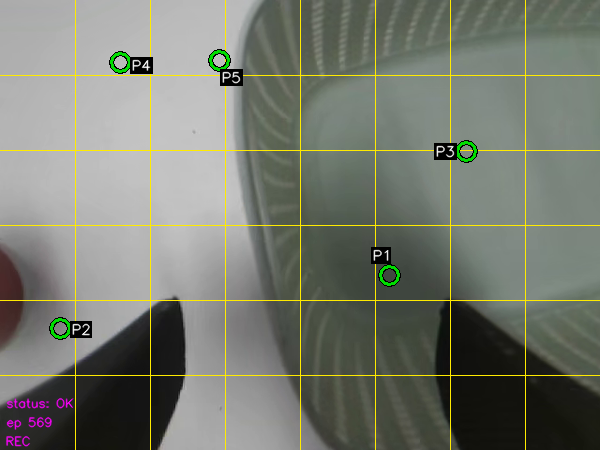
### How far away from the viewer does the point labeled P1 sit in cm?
21.6

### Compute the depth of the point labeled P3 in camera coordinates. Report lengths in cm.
21.8

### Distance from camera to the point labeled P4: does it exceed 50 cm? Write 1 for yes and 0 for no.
0

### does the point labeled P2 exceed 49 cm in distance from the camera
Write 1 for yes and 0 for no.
0

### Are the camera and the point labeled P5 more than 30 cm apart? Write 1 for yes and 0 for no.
0

